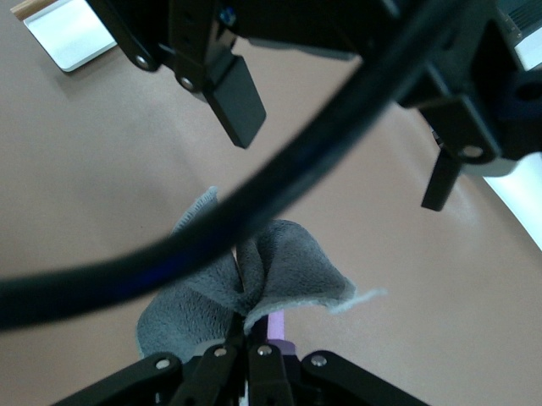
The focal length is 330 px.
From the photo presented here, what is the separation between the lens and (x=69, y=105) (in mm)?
498

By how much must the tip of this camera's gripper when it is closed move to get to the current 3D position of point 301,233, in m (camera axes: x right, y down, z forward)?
(0.026, -0.044, 0.012)

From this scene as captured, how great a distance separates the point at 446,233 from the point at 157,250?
53.0cm

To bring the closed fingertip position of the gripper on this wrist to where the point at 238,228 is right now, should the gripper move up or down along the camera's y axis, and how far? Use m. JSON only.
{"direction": "up", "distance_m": 0.052}

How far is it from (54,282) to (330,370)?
0.10 m

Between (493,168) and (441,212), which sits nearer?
(493,168)

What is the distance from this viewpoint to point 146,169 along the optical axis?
494 millimetres

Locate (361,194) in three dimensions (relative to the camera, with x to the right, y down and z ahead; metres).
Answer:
(0.143, -0.017, 0.531)

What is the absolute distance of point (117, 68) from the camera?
518 millimetres

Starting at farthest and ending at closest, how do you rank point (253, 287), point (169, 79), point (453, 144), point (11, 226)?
point (169, 79) → point (11, 226) → point (253, 287) → point (453, 144)

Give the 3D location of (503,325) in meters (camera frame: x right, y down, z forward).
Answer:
(0.371, 0.195, 0.522)

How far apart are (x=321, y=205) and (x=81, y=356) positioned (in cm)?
40.0

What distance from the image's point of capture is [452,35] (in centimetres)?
9.7

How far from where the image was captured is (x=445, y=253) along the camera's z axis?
531mm

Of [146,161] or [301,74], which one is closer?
[146,161]

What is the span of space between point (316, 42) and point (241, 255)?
0.10m

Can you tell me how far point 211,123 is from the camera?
52.0 centimetres

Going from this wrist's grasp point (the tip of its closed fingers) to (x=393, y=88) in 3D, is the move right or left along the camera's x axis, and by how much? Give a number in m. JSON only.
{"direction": "right", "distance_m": 0.043}

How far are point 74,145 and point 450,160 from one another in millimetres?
511

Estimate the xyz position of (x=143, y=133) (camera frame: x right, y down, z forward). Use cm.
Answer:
(-20.0, -11.0, 50.4)

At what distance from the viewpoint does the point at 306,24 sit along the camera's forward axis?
111 millimetres

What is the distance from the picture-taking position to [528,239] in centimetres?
55.5

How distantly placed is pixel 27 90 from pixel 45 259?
25.9 centimetres

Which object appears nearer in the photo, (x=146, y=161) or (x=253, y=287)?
(x=253, y=287)

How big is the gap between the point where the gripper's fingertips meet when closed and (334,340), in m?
0.36

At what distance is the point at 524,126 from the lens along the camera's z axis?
0.11 m

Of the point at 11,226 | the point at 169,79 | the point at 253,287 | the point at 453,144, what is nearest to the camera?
the point at 453,144
